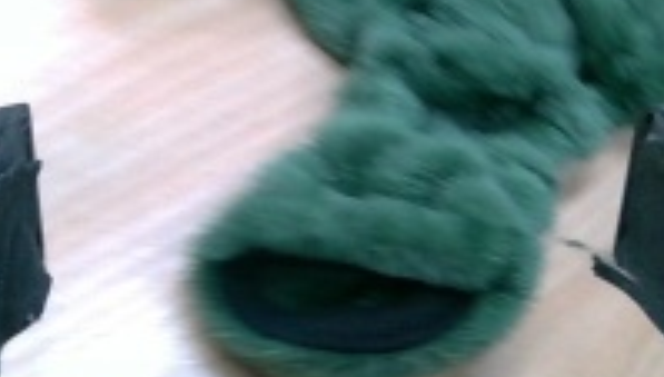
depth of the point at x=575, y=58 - 8.3 inches.
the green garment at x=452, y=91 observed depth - 7.5 inches.
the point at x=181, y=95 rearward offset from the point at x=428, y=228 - 1.3 inches.
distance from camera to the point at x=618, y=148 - 8.3 inches.
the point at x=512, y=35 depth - 8.0 inches.
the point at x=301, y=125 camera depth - 7.3 inches.
